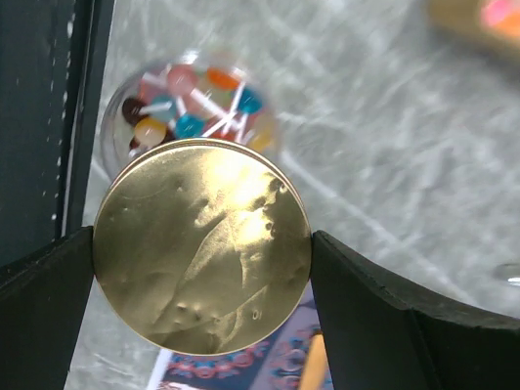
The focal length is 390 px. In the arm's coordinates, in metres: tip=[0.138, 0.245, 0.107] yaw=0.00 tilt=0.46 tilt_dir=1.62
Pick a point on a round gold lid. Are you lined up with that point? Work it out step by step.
Round gold lid: pixel (203, 236)
Spot straight below the gripper: (200, 238)
Gap right in the picture ≈ 0.002 m
Gap up in the picture ≈ 0.009 m
Picture right, in the arm's axes = (cos(yaw), sin(yaw)) = (cos(0.00), sin(0.00)) = (1.000, 0.000)
Picture up, in the arm's axes = (-sin(yaw), cos(yaw)) = (0.000, 1.000)
Move = gap right × picture right + gap up × picture up = 0.002 × (1.000, 0.000) + 0.009 × (0.000, 1.000) = (0.002, 0.009) m
Target = tip + move = (0.138, 0.245) + (0.002, 0.009) = (0.140, 0.254) m
Length of the move = √(0.002² + 0.009²) = 0.009 m
Lined up (within 0.02 m)? 0.009 < 0.02, so yes
